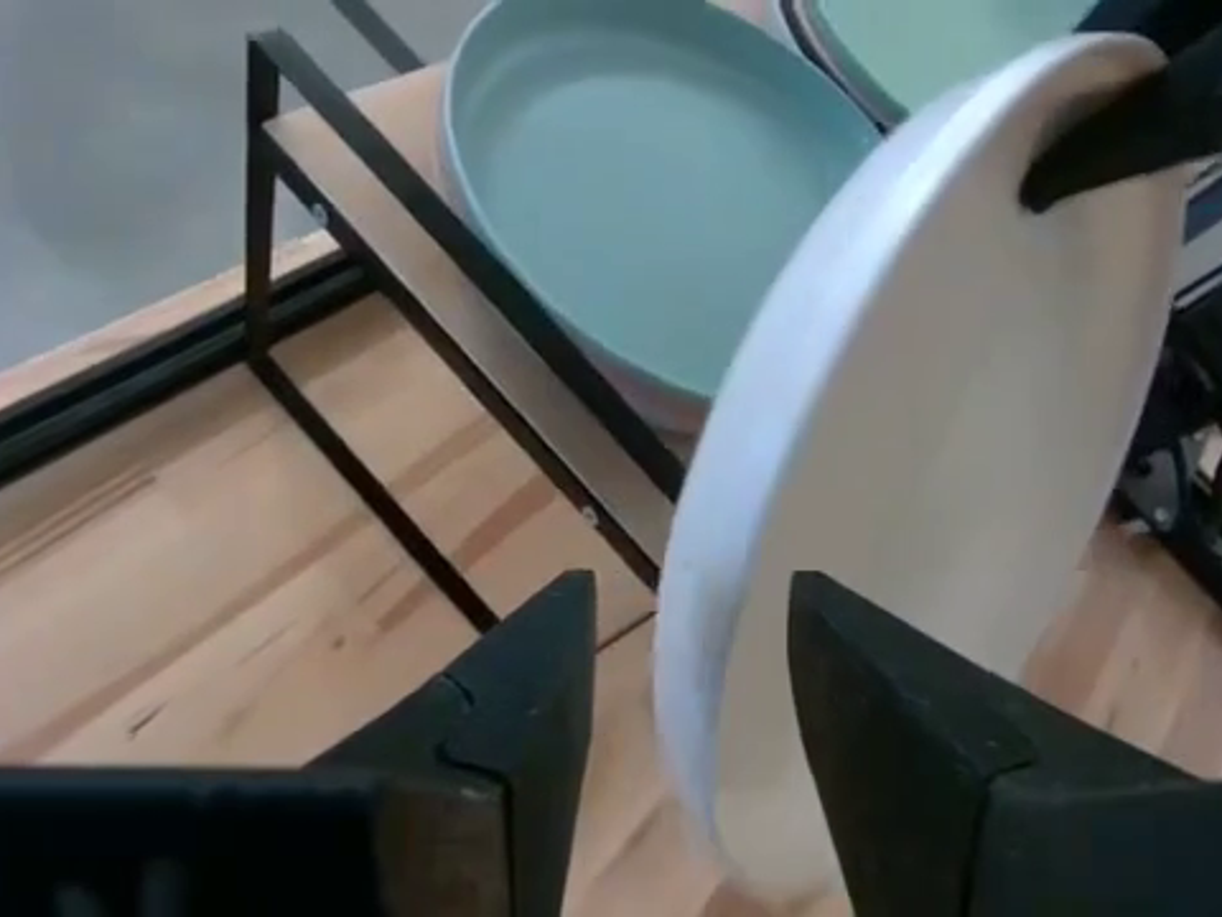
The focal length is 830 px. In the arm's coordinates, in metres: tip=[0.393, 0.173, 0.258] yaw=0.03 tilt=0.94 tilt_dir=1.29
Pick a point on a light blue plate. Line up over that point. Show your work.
Light blue plate: pixel (655, 143)
Where the gripper would land: (404, 830)
Offset right in the image: about 0.034 m
Offset up in the image: about 0.210 m
Image right, in the arm's axes = (cos(yaw), sin(yaw)) = (cos(0.03), sin(0.03)) = (1.000, 0.030)
Image up, in the arm's axes = (-sin(yaw), cos(yaw)) = (-0.030, 1.000)
Move = offset right * image right + offset up * image up = 0.034 * (1.000, 0.030) + 0.210 * (-0.030, 1.000) = (0.028, 0.211) m
New position = tip + move = (0.393, 0.173) + (0.028, 0.211) = (0.421, 0.384) m
Length of the move = sqrt(0.028^2 + 0.211^2) = 0.213 m
Already lined up (within 0.02 m)? 0.213 >= 0.02, so no
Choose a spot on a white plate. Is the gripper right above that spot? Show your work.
White plate: pixel (933, 398)
Where the gripper would land: (404, 830)
Offset right in the image: about 0.088 m
Offset up in the image: about 0.081 m
Image right, in the arm's axes = (cos(yaw), sin(yaw)) = (cos(0.03), sin(0.03)) = (1.000, 0.030)
Image up, in the arm's axes = (-sin(yaw), cos(yaw)) = (-0.030, 1.000)
Move = offset right * image right + offset up * image up = 0.088 * (1.000, 0.030) + 0.081 * (-0.030, 1.000) = (0.086, 0.084) m
New position = tip + move = (0.393, 0.173) + (0.086, 0.084) = (0.479, 0.257) m
Length of the move = sqrt(0.086^2 + 0.084^2) = 0.120 m
Lined up (within 0.02 m)? 0.120 >= 0.02, so no
